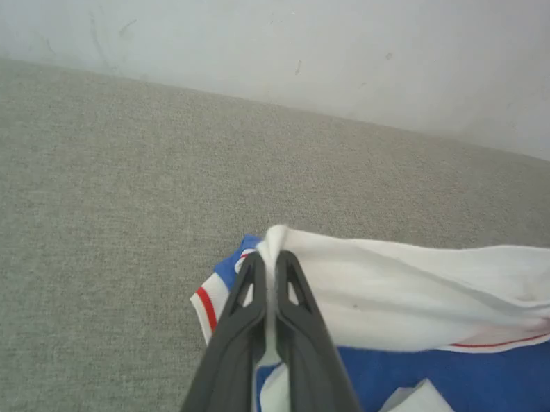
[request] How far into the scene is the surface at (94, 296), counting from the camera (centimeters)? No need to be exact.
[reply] 18 centimeters
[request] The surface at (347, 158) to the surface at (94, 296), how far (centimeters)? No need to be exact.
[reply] 25 centimeters
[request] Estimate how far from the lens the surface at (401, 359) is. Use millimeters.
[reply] 190 millimeters
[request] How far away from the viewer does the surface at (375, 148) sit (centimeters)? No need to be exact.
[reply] 37 centimeters
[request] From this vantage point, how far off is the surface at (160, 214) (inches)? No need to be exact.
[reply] 9 inches
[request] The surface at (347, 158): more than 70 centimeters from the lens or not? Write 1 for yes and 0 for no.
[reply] 0
